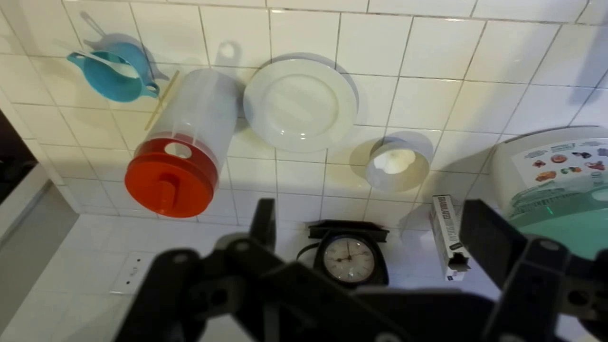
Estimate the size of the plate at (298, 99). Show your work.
Actual size ≈ 21.1 cm
Edge pixels: (243, 106), (357, 106)
Size in pixels = 357 − 243 = 114 px
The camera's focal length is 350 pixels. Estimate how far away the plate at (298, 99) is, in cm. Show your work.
Distance from the camera = focal length × actual size ÷ size in pixels = 350 × 21.1 ÷ 114 = 64.8 cm
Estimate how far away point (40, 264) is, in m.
0.877
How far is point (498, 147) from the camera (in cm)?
70.0
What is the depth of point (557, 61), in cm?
56.8
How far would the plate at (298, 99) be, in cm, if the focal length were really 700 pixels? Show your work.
Distance from the camera = focal length × actual size ÷ size in pixels = 700 × 21.1 ÷ 114 = 129.6 cm
